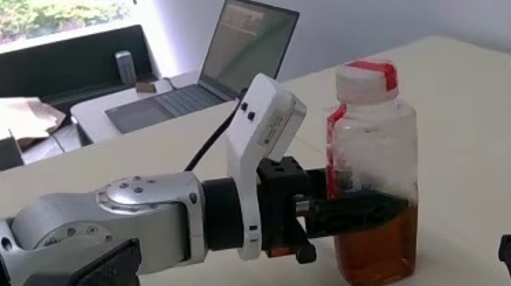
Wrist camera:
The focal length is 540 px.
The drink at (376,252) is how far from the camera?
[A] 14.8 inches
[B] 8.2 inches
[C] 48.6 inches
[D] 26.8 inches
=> A
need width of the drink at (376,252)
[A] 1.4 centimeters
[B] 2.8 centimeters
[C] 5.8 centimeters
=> C
